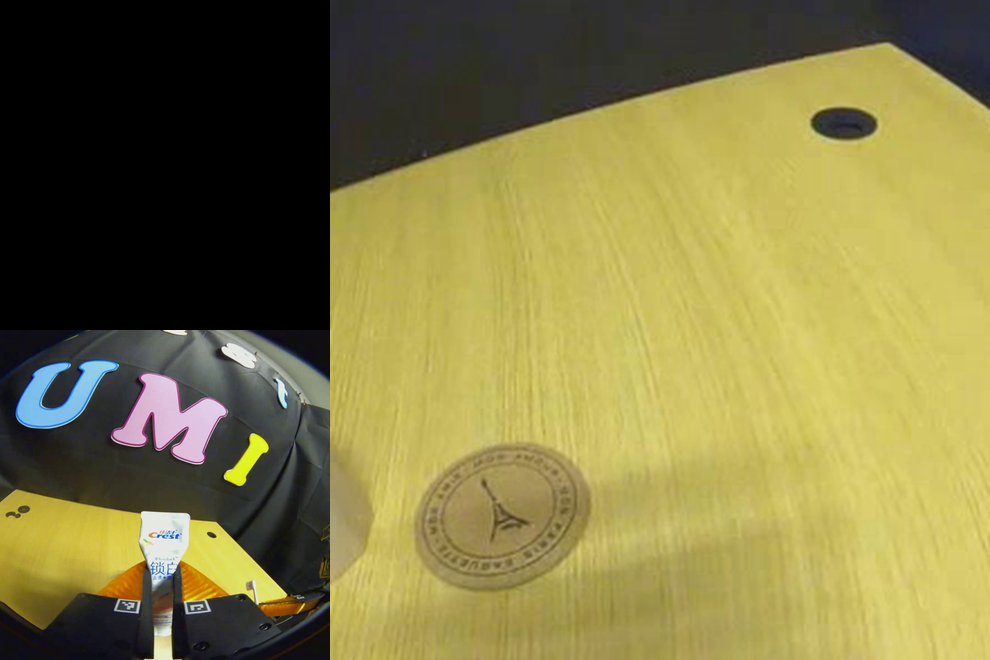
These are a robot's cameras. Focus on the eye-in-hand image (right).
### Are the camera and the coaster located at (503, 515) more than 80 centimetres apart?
No

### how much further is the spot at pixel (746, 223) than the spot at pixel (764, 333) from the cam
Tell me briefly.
Roughly 7.9 centimetres.

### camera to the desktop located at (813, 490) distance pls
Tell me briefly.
Somewhere near 34.7 centimetres.

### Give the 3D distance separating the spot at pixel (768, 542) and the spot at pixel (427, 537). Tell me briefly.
About 18.0 centimetres apart.

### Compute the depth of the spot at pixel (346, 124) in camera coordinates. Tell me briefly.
About 59.9 centimetres.

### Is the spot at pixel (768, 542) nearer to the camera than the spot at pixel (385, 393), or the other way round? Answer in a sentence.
The spot at pixel (768, 542) is in front.

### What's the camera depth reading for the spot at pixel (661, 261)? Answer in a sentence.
The depth is 49.5 centimetres.

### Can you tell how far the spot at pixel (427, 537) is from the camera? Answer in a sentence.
It's 35.4 centimetres away.

